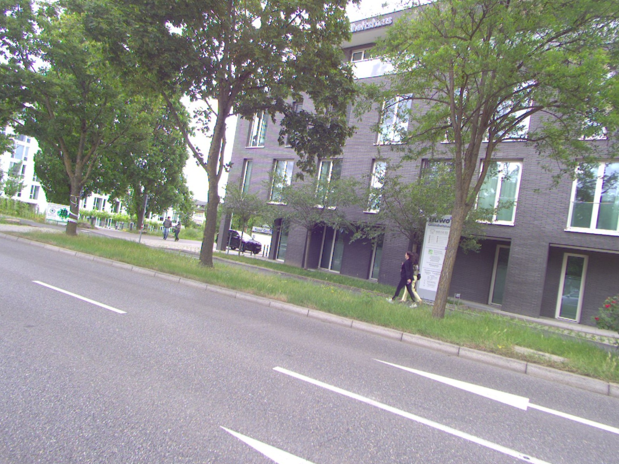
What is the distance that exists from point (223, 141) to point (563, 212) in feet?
42.9

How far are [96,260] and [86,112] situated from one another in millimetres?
8385

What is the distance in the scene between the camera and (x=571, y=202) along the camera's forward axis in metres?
14.8

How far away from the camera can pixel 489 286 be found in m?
17.3

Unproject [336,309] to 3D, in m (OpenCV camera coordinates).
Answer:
(0.56, 1.55, 7.94)

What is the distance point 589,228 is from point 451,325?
10.6m

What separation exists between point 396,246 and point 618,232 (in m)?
8.61

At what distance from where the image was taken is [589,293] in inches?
595

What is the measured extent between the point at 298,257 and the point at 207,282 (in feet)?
41.8

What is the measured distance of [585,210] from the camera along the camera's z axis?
14.6 metres

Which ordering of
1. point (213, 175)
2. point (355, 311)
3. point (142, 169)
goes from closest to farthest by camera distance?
point (355, 311)
point (213, 175)
point (142, 169)

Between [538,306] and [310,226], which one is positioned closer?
[538,306]

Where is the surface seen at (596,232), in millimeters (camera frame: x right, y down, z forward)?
(10782, 13, 14304)

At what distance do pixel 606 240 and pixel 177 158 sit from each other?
3144cm

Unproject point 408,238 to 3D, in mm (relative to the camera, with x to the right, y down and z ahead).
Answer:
(4337, 279, 16809)

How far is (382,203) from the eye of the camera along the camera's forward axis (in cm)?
1577

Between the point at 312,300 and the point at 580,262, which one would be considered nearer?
the point at 312,300

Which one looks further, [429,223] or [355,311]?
[429,223]

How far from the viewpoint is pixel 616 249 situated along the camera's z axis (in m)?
13.7

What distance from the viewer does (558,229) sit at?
48.6 feet

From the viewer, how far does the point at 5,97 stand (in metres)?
17.0

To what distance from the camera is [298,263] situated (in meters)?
22.3

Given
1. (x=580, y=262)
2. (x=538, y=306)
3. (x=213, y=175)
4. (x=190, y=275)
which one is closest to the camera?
(x=190, y=275)
